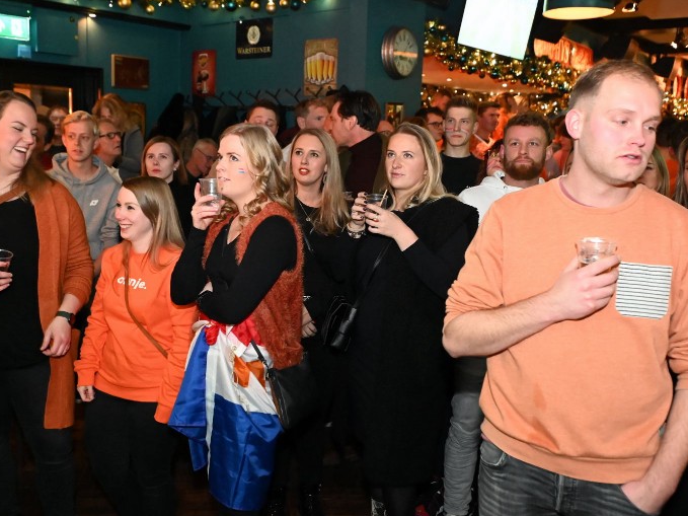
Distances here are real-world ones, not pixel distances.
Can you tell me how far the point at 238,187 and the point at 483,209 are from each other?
4.33 feet

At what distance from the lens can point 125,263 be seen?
2480 millimetres

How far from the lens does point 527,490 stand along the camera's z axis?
1.60 metres

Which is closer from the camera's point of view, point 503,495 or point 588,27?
point 503,495

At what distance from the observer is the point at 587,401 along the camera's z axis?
1.50 meters

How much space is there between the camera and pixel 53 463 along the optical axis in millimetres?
2401

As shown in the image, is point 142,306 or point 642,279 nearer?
point 642,279

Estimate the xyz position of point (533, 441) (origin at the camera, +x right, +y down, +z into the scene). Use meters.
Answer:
(0.43, 0.41, 1.55)

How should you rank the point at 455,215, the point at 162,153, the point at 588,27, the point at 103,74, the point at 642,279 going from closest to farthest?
the point at 642,279 < the point at 455,215 < the point at 162,153 < the point at 103,74 < the point at 588,27

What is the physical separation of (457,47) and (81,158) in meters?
5.67

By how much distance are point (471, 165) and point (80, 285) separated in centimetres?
251

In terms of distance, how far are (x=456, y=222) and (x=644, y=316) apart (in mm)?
964

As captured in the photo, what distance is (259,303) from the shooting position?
204cm

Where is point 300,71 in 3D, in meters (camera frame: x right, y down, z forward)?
(-0.49, -2.08, 7.41)

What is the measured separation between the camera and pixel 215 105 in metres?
8.16

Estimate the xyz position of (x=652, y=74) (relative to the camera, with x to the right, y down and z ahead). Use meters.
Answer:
(0.68, -0.41, 1.53)

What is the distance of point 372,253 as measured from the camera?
2.46m

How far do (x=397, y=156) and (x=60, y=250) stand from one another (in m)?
1.29

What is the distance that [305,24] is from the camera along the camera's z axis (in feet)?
23.9

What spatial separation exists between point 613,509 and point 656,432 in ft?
0.64

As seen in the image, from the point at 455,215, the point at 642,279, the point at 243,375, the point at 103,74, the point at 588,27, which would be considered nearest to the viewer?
the point at 642,279

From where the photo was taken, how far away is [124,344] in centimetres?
242

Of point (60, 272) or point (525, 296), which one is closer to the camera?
point (525, 296)
